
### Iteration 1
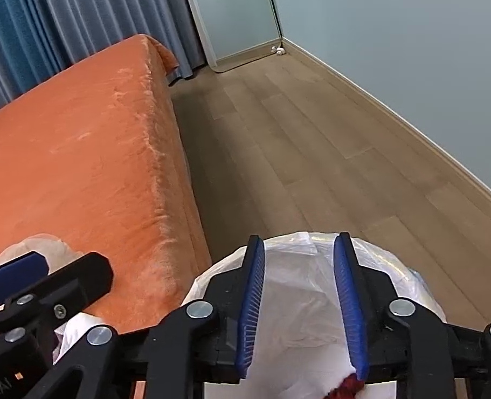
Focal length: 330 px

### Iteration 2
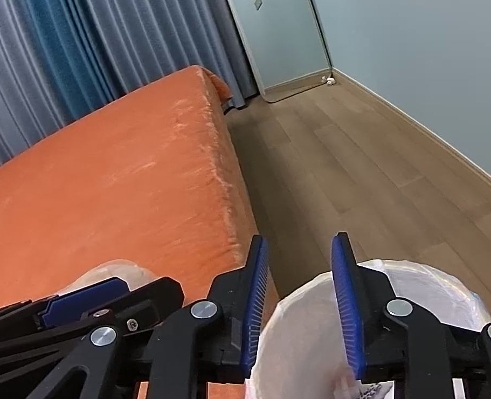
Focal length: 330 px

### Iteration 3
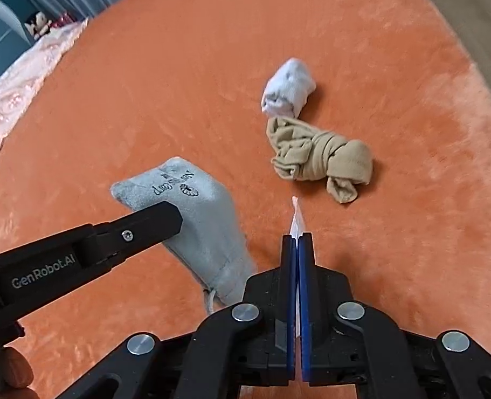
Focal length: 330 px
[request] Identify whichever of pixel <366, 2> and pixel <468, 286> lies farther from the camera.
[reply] Pixel <366, 2>
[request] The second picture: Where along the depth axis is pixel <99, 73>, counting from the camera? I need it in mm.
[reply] 1780 mm
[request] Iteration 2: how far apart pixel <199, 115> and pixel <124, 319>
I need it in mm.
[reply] 896 mm
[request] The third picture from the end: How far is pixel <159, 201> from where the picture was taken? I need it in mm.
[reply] 531 mm
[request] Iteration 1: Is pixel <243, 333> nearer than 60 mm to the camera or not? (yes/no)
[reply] No
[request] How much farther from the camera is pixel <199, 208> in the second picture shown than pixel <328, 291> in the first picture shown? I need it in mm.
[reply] 239 mm
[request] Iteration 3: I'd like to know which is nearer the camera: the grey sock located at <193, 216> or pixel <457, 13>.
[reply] The grey sock located at <193, 216>
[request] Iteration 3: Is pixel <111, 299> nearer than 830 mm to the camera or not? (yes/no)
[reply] Yes
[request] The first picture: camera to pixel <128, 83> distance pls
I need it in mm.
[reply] 889 mm
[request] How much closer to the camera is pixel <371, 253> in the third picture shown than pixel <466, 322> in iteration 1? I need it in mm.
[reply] 415 mm
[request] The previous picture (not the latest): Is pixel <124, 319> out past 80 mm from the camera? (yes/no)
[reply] Yes
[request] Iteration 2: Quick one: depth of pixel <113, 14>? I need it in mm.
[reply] 1613 mm
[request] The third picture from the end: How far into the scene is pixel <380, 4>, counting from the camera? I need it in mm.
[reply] 889 mm
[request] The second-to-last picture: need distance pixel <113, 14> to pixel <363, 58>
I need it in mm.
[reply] 1420 mm
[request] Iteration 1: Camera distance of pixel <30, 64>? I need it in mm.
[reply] 1593 mm
